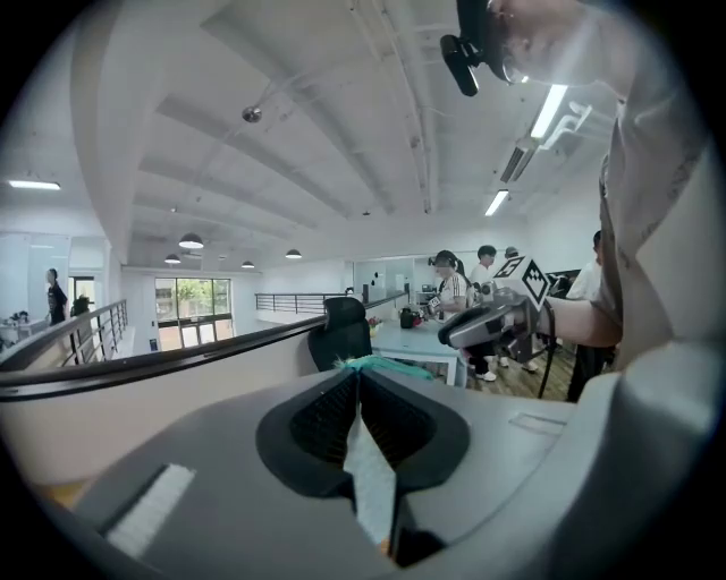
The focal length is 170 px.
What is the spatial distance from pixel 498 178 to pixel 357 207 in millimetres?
3967

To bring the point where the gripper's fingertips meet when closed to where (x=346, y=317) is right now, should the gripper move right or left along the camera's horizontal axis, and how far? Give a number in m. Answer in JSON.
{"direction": "left", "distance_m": 0.077}

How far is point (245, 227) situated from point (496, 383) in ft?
23.697

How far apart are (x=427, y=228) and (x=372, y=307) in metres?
4.109

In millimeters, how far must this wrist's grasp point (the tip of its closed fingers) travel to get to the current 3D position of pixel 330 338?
819

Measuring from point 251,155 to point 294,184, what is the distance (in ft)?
3.936

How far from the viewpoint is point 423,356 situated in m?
1.108

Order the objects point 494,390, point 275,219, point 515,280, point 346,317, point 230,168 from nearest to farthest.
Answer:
point 515,280 < point 346,317 < point 494,390 < point 230,168 < point 275,219

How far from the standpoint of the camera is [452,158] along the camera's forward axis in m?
2.545

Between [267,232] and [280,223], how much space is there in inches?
26.23

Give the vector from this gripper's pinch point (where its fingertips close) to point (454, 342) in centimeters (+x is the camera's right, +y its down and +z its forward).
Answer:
(11.9, 2.2, 9.3)

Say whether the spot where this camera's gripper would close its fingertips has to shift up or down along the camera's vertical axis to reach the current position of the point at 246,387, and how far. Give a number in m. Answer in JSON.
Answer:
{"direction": "down", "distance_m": 0.331}

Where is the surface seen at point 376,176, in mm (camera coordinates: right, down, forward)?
(412, -2539, 3519)

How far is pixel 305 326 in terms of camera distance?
2.905ft

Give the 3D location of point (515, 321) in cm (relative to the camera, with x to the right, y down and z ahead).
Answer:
(22.5, 5.0, 19.0)

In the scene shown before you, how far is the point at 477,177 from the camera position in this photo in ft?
9.670

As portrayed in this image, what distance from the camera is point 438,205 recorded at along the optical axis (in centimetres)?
456.6

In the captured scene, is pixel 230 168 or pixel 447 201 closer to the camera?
pixel 230 168

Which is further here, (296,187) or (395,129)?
(296,187)

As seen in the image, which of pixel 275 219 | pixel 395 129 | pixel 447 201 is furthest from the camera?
pixel 275 219

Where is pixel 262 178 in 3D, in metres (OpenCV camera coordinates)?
(-2.180, -2.474, 3.225)

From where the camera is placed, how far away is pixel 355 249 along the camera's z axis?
5688 mm

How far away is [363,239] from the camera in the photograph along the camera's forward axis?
18.342 feet

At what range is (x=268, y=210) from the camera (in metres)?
4.402

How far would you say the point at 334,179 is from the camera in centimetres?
371.0

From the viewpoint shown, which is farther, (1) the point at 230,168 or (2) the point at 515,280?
(1) the point at 230,168

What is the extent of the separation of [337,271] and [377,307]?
3.978m
